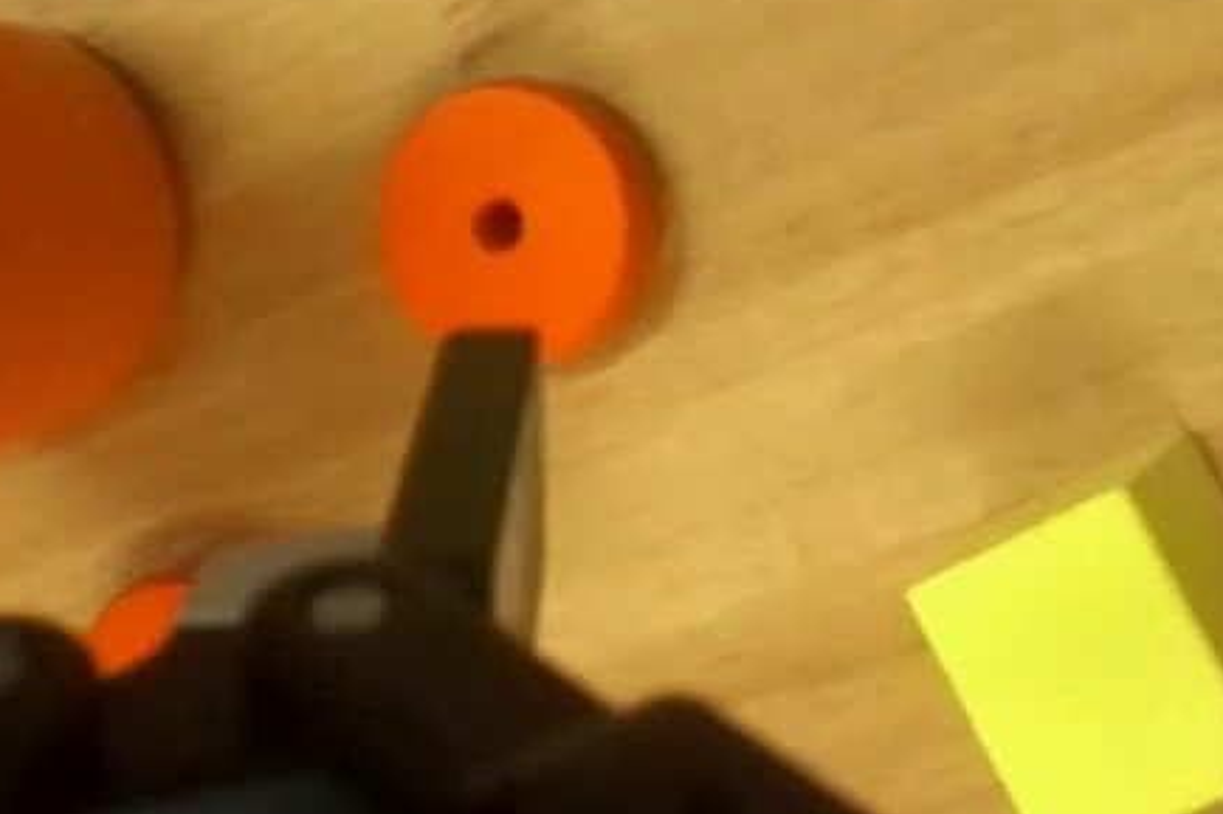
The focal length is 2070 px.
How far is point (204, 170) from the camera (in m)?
0.29
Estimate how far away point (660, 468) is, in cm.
26.9
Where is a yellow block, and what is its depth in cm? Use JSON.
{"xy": [1114, 643], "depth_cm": 22.3}
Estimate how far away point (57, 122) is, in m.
0.26
